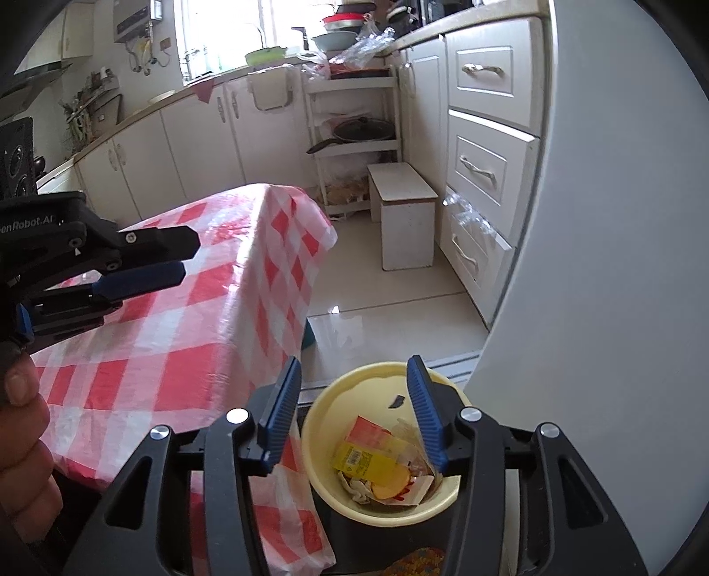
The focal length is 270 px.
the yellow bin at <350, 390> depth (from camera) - 37.7cm.
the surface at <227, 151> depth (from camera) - 111.8cm.
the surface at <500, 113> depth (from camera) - 36.9cm.
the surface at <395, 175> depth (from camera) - 89.3cm.
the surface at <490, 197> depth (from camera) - 49.9cm.
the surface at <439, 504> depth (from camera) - 22.9cm.
